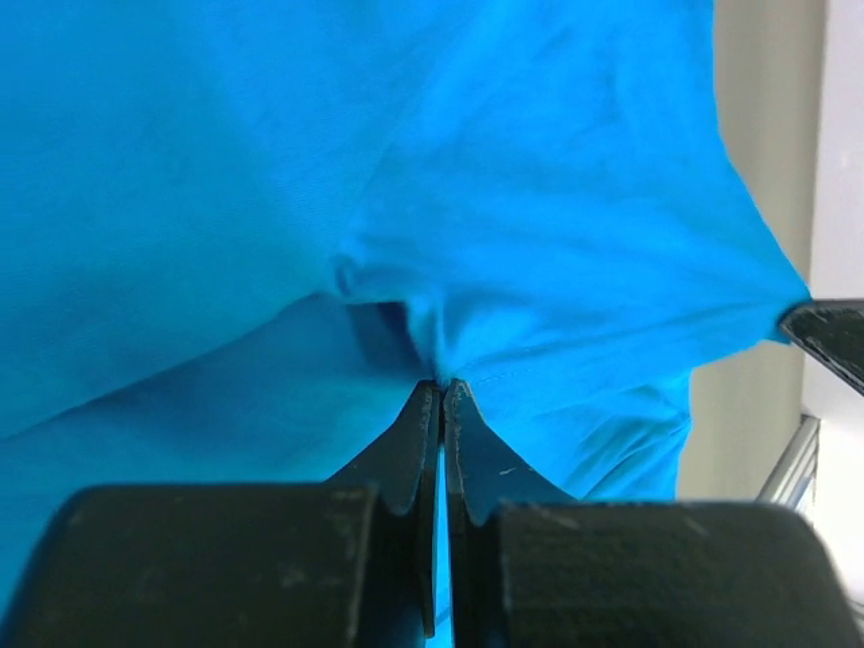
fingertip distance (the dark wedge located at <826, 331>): 15.5 centimeters.
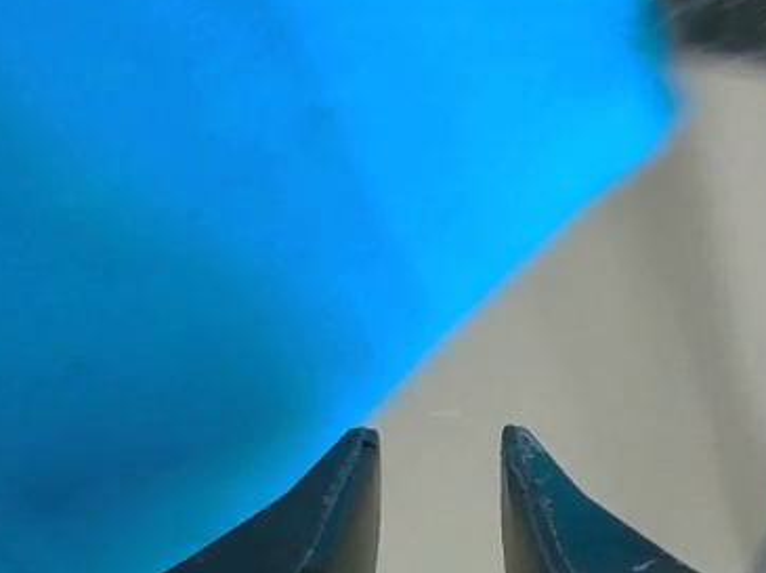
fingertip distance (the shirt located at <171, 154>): 7.4 centimeters.
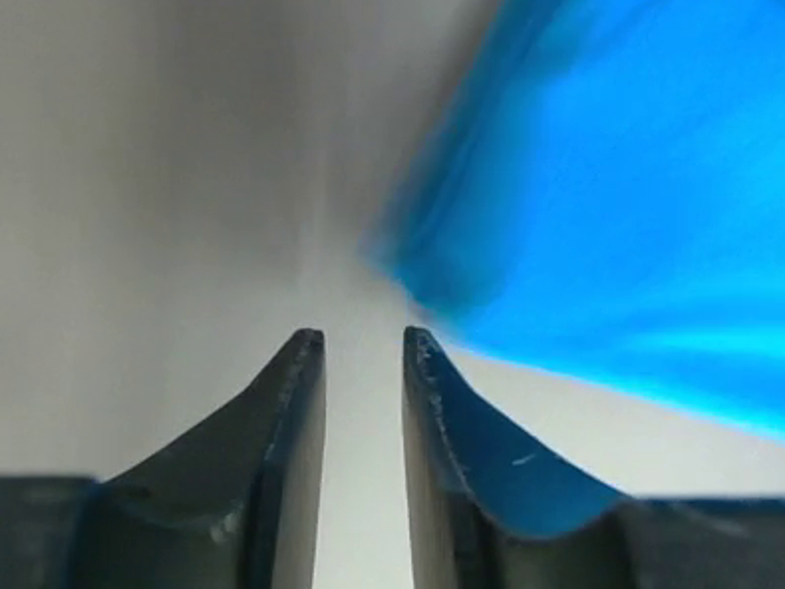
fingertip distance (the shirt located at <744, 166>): 7.6 centimeters.
